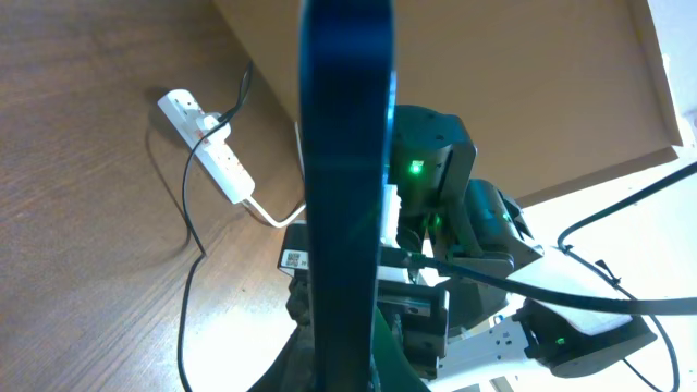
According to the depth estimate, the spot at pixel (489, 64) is 810 millimetres from the camera.
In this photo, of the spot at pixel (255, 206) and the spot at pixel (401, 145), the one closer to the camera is the spot at pixel (401, 145).
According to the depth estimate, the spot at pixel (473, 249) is 266 millimetres from the camera.
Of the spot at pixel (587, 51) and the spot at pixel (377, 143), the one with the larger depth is the spot at pixel (587, 51).
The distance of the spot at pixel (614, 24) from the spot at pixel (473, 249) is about 781 millimetres.
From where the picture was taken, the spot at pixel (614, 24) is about 741 millimetres away.
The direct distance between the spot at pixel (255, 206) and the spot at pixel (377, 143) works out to 635 millimetres.
